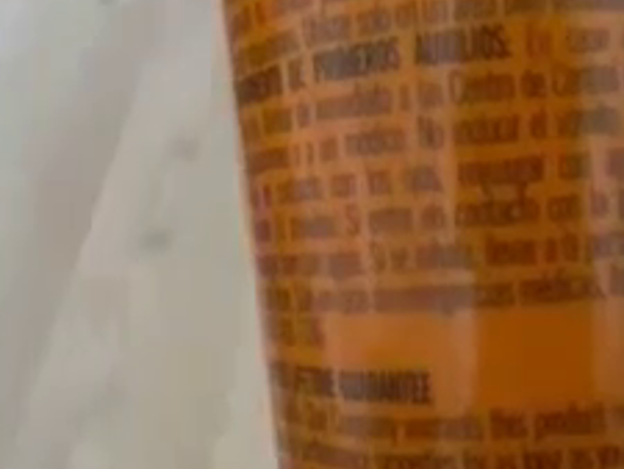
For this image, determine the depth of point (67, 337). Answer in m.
Point (67, 337) sits about 0.391 meters away.
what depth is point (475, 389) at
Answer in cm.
Approximately 6.1 centimeters.
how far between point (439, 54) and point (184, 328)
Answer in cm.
Around 32.1 centimeters.
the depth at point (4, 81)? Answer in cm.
Depth: 49.9 centimeters.
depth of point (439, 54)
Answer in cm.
Roughly 6.1 centimeters.
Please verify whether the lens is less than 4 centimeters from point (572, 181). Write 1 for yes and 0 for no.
0
